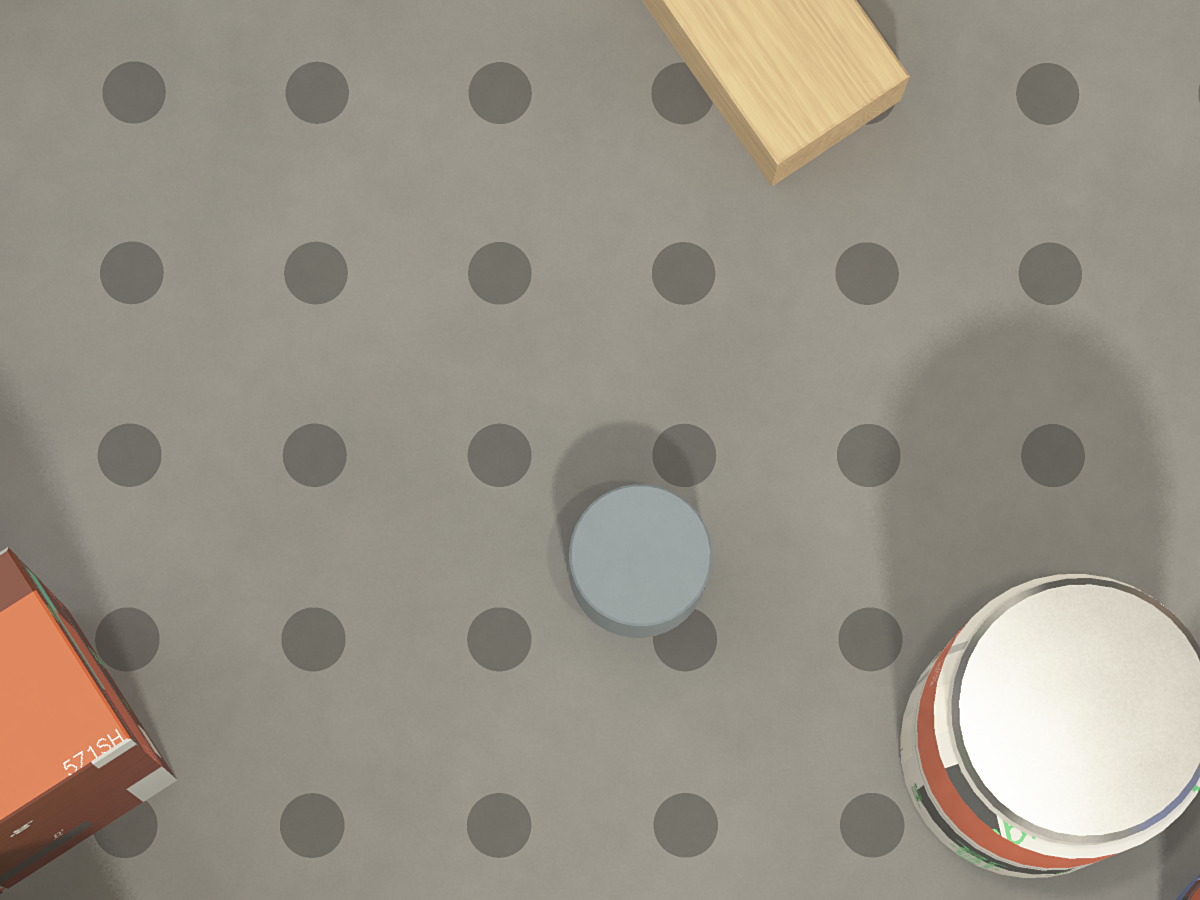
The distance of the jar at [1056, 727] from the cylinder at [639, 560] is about 0.16 meters.
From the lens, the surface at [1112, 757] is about 1.24 meters away.
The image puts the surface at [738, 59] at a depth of 1.38 meters.
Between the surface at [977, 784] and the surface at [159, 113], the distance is 0.34 meters.
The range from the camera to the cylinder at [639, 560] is 1.36 meters.
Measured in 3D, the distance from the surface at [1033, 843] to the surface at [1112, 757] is 0.03 meters.
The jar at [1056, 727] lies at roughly 1.24 meters from the camera.
